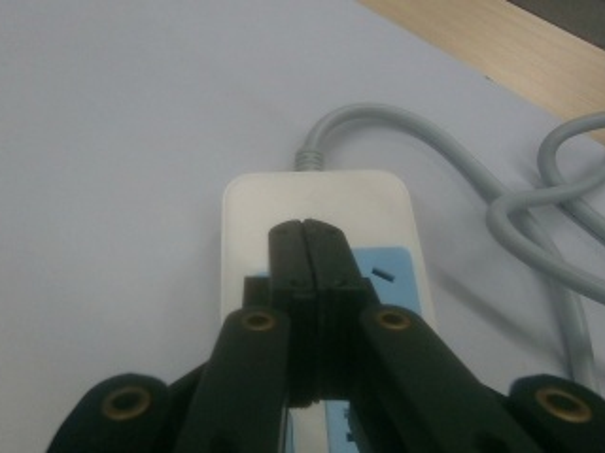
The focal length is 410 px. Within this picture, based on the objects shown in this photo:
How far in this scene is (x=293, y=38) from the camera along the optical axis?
0.23 m

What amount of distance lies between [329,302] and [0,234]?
161mm

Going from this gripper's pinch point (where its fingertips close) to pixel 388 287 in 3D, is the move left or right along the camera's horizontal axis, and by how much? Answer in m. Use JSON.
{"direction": "right", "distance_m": 0.030}

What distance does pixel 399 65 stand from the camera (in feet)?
0.75

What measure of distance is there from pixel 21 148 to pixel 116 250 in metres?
0.08

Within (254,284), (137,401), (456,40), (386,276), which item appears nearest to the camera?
(137,401)

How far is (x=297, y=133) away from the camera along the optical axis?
0.667 feet

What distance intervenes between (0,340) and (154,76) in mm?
145

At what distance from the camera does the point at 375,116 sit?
7.98 inches

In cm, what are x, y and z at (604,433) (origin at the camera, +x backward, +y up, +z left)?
(-5.3, -2.5, -3.6)

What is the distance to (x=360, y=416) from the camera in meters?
0.07

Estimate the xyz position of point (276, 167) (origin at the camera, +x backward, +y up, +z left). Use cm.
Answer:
(-19.4, 2.8, 1.2)

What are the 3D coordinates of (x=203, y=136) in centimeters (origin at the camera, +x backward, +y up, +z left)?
(-19.8, 4.4, 4.9)

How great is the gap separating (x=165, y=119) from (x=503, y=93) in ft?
0.58

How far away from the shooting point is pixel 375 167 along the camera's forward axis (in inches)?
7.79

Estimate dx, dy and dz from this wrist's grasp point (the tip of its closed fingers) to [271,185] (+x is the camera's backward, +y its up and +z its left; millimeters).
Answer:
(-42, 22, 11)

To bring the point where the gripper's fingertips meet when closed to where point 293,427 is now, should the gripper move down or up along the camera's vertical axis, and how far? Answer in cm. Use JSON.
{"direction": "down", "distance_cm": 5.2}

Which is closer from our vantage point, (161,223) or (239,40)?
(161,223)

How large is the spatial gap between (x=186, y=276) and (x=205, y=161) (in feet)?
0.19

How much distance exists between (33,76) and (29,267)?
0.11 metres

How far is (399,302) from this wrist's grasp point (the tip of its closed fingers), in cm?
4.6

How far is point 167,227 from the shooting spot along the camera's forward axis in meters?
0.17

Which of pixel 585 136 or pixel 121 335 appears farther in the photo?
pixel 585 136

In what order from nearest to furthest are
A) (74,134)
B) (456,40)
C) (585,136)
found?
(74,134), (585,136), (456,40)

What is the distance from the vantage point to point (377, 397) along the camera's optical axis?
66mm

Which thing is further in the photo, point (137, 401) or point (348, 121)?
point (348, 121)

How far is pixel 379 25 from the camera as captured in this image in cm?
24.2
